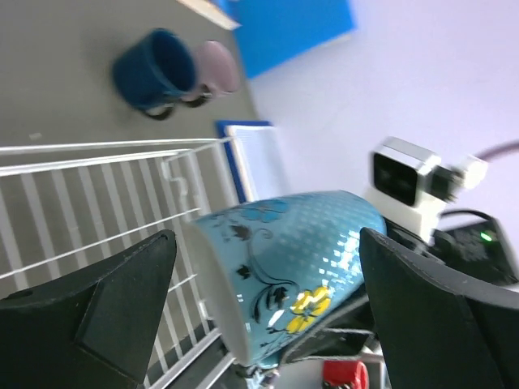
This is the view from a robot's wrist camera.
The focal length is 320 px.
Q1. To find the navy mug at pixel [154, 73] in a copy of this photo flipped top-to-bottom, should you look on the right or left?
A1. left

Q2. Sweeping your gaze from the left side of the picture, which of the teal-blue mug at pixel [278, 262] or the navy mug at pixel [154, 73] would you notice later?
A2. the teal-blue mug

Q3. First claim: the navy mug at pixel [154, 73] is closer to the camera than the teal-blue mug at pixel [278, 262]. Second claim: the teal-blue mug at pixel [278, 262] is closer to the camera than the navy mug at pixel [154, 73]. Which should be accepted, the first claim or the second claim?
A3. the second claim

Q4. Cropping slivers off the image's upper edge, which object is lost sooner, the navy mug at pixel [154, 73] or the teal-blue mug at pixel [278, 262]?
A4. the navy mug

